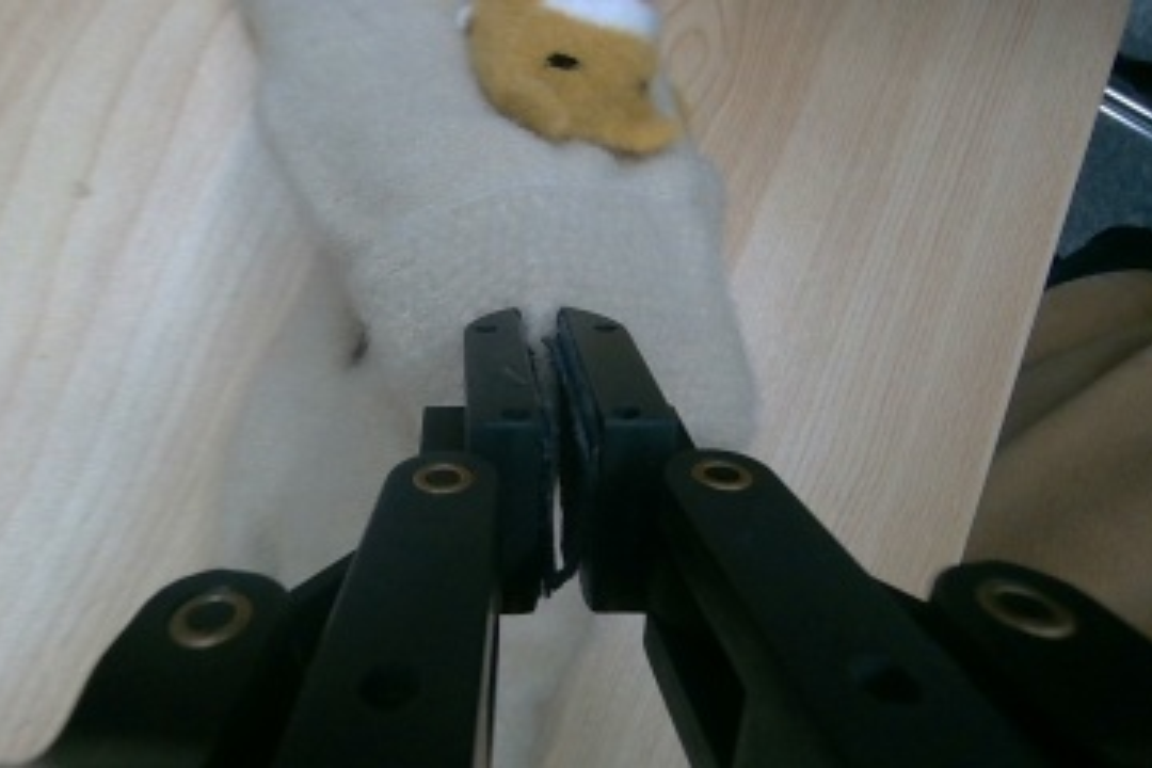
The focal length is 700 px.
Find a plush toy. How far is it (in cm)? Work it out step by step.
Position in the image: (561, 52)
Edge pixels: (478, 76), (654, 76)
Size in the image = 654 − 478 = 176 px
Actual size ≈ 4.5 cm
Depth = focal length × actual size / size in the image = 700 × 4.5 / 176 = 17.9 cm
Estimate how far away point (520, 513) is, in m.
0.084
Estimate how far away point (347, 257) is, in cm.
15.0
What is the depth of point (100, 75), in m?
0.170
